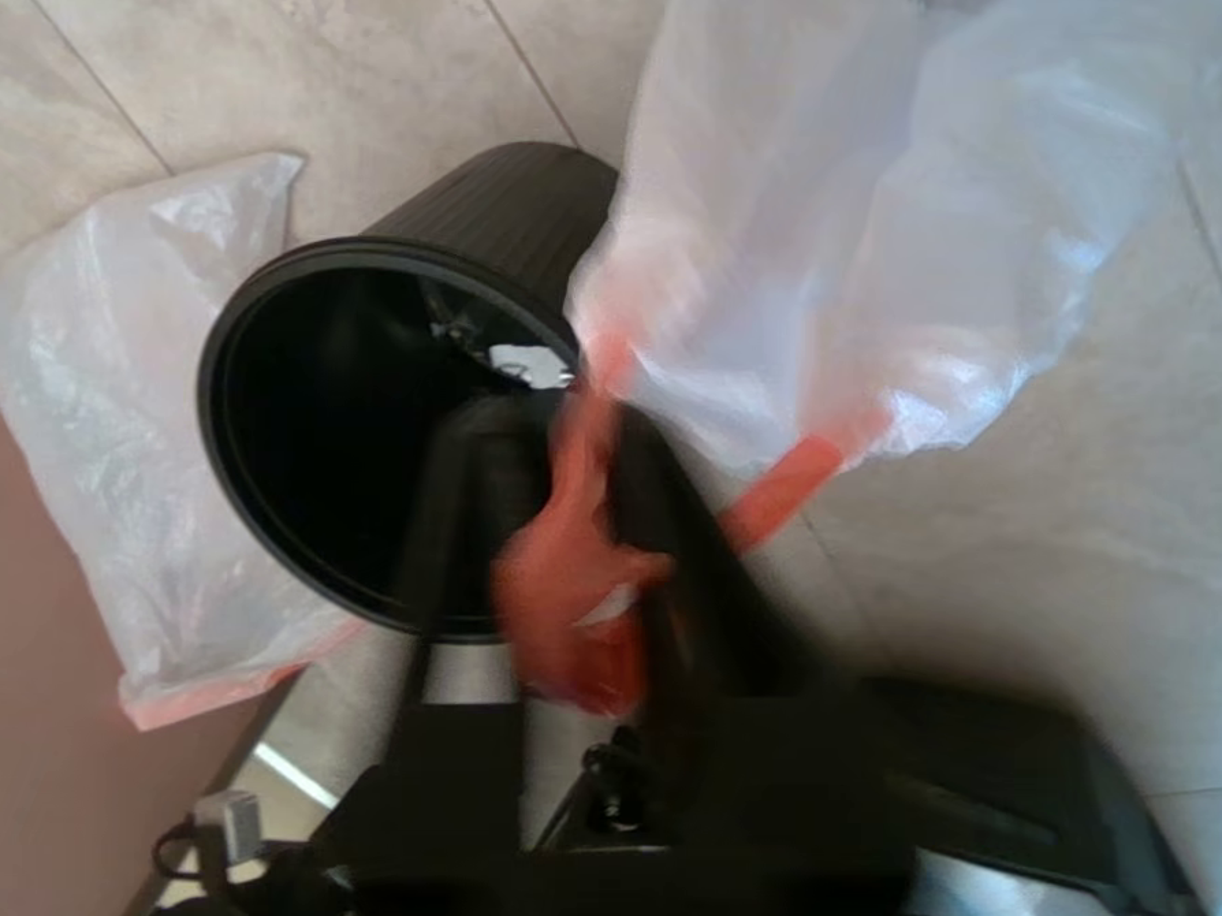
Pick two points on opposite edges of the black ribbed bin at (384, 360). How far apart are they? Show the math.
True size ≈ 31.0 cm
Edges: (265, 546), (525, 144)
Apparent size = sqrt((525 - 265)^2 + (546 - 144)^2) = 479 px
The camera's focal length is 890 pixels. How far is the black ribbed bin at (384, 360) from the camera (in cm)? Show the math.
Distance from the camera = focal length * true size / apparent size = 890 * 31.0 / 479 = 57.6 cm
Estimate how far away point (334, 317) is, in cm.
58.9
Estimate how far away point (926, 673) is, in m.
0.774
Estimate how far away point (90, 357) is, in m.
0.758
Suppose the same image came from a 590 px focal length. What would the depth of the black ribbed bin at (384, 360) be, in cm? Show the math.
Distance from the camera = focal length * true size / apparent size = 590 * 31.0 / 479 = 38.2 cm
